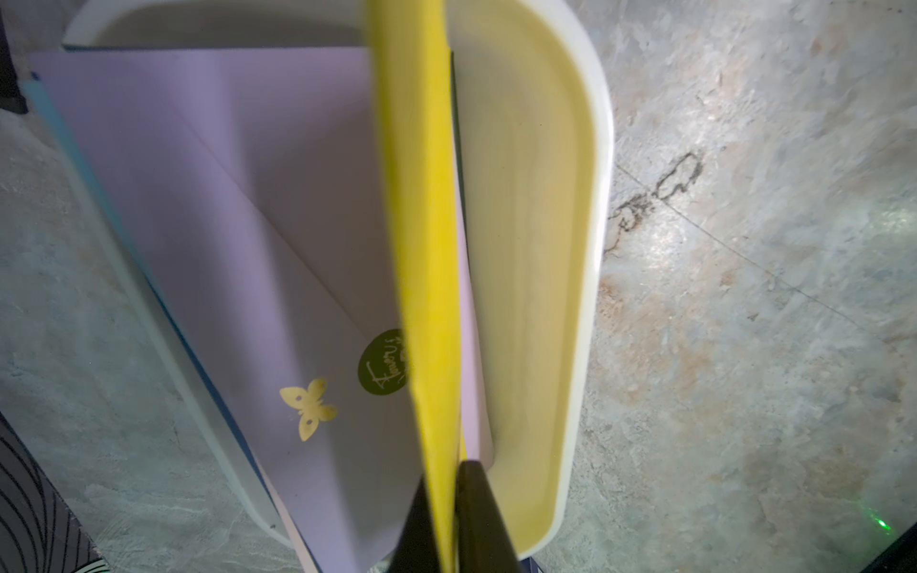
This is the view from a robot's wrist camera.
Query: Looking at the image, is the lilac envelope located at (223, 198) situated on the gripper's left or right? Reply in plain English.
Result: From what I can see, left.
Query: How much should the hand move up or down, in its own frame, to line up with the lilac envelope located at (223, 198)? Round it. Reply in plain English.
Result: You need 7 centimetres up.
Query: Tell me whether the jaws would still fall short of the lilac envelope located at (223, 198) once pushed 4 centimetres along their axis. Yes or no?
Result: No.
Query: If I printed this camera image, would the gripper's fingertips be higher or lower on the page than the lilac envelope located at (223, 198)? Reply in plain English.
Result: The gripper's fingertips are lower in the camera image.
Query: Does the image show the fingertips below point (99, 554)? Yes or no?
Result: No.
